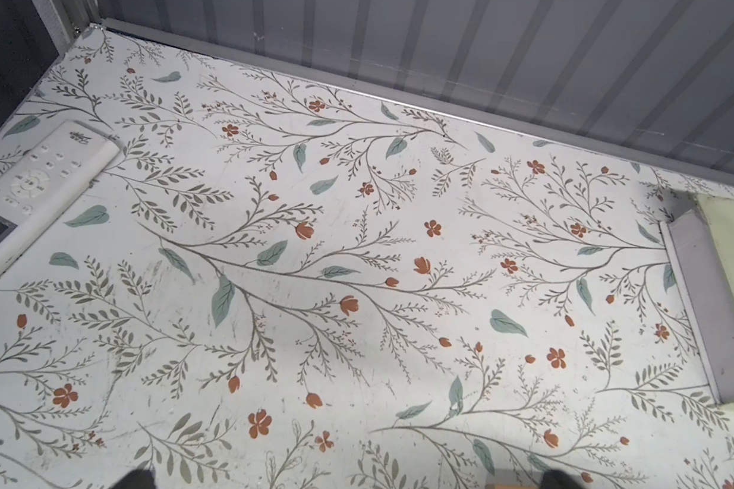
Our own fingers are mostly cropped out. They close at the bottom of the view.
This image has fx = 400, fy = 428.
**is the remote on the gripper's right side
Reply YES or NO.**
NO.

**How far in front of the tool tip does the remote sit along the gripper's pointing direction, ignoring sideways offset?**
22.4 cm.

